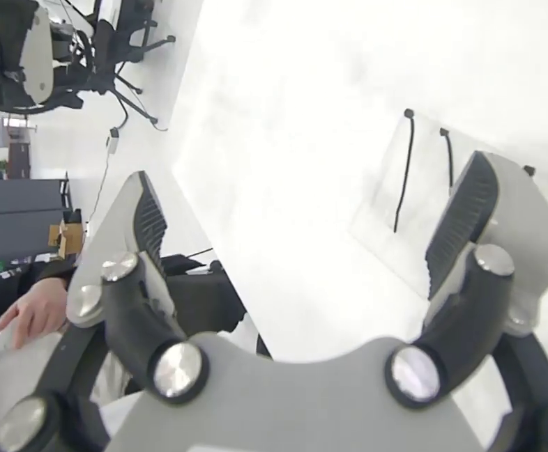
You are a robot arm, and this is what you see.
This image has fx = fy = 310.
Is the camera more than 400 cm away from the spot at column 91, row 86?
no

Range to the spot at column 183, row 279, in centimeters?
87 cm

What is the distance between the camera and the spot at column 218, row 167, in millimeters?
419 mm

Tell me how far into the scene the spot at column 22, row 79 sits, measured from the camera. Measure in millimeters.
183 mm

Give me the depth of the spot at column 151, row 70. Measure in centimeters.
244 cm

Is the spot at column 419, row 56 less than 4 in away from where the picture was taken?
no

